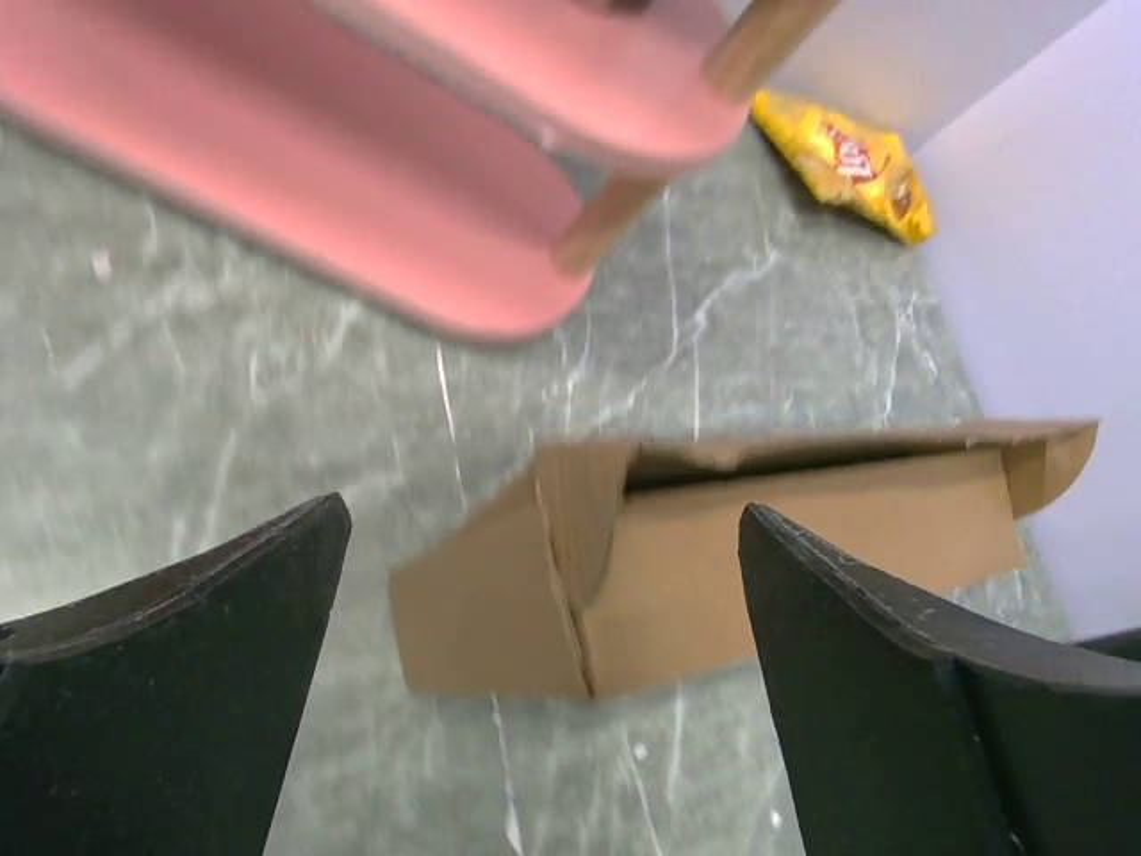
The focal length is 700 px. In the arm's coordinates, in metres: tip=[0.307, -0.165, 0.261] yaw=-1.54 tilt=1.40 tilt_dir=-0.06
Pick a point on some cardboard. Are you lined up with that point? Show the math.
Cardboard: at (589, 584)
Where the gripper would land if lowered straight down: (314, 672)
Gap right in the image ≈ 0.041 m
Gap up in the image ≈ 0.004 m
Image right, in the arm's axes = (cos(yaw), sin(yaw)) = (cos(-1.54), sin(-1.54)) = (0.031, -1.000)
Image up, in the arm's axes = (-sin(yaw), cos(yaw)) = (1.000, 0.031)
Move = gap right * image right + gap up * image up = 0.041 * (0.031, -1.000) + 0.004 * (1.000, 0.031) = (0.005, -0.041) m
New position = tip + move = (0.307, -0.165) + (0.005, -0.041) = (0.312, -0.206) m
Distance to move = sqrt(0.005^2 + (-0.041)^2) = 0.041 m
Lined up (within 0.02 m)? 0.041 >= 0.02, so no
